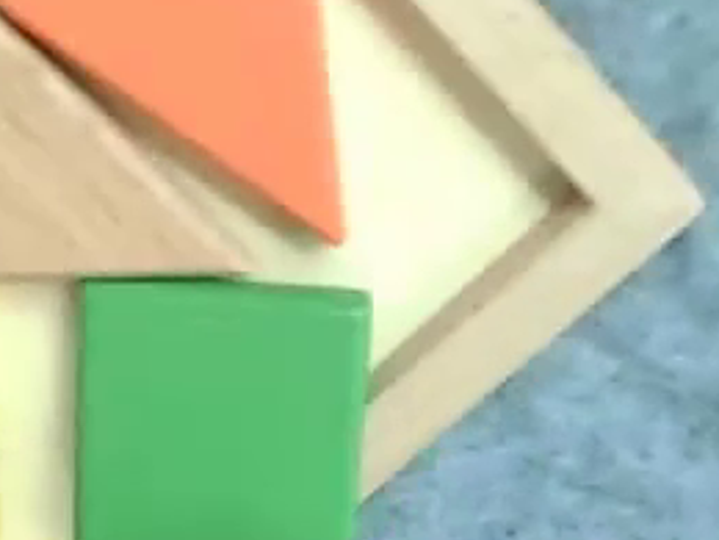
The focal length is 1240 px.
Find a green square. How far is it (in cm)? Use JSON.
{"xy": [222, 389], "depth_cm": 15.1}
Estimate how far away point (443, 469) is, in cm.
16.9
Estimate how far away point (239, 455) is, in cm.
15.3
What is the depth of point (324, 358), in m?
0.148
